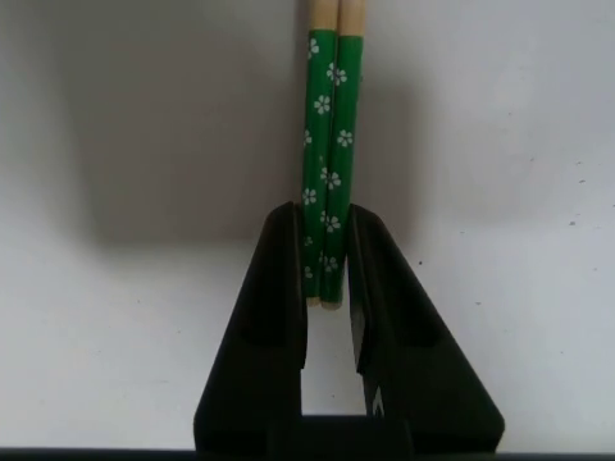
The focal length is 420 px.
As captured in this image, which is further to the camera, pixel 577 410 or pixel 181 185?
pixel 577 410

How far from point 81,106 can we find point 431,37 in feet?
0.34

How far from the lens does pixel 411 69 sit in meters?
0.13

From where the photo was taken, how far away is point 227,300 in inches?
5.66

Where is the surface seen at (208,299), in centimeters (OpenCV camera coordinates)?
(-3.4, 2.4, 14.3)

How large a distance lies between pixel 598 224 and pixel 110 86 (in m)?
0.17

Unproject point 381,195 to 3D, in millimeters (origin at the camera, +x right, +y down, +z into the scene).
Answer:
(24, -12, 138)

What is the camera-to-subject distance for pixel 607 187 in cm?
14.5

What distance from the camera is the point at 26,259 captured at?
132 mm

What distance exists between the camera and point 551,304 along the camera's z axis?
0.15 m

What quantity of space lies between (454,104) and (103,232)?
0.12m

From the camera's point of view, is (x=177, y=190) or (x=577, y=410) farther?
(x=577, y=410)

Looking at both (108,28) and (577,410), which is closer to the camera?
(108,28)

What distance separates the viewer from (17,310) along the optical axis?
138 mm

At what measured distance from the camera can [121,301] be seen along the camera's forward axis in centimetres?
14.0

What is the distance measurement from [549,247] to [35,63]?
173 mm

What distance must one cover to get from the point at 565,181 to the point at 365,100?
0.07 m

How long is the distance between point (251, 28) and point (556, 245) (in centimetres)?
12.4

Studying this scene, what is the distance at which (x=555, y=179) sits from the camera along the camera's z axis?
0.14m

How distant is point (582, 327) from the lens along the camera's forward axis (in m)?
0.16

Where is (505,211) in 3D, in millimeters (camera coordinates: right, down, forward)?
(67, -6, 144)
